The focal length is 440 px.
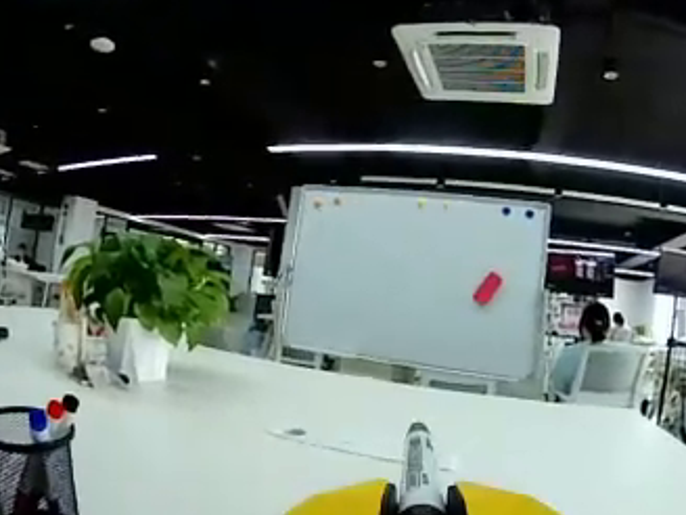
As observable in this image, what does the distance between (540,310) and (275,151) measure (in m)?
4.108

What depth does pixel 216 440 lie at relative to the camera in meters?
0.570

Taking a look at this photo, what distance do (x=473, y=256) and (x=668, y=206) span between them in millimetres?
4886

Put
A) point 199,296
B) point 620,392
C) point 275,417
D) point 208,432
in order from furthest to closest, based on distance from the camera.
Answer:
point 620,392 > point 199,296 > point 275,417 > point 208,432

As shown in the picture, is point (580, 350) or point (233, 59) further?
point (233, 59)

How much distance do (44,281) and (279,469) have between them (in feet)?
18.971

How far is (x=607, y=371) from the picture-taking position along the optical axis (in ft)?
6.839

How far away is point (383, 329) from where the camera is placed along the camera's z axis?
58.52 inches

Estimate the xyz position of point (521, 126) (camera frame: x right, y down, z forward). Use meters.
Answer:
(1.585, -1.213, 3.645)

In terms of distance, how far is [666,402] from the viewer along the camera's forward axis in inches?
106.65

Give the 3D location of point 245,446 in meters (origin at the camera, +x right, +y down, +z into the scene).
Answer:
(-0.140, 0.256, 0.558)

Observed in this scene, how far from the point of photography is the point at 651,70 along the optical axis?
2332 mm

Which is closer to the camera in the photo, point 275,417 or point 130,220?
point 275,417

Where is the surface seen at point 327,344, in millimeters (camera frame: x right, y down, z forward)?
(-58, 307, 1550)

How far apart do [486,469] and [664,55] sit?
9.836ft

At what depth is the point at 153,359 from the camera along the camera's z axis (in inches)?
33.34

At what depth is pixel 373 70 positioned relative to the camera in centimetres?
319.6

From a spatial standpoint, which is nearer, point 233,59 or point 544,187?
point 233,59

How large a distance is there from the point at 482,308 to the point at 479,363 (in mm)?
180

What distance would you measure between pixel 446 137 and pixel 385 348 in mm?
3163

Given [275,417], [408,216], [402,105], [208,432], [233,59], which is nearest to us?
[208,432]

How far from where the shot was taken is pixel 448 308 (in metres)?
1.414

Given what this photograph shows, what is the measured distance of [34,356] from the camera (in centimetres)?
81.7
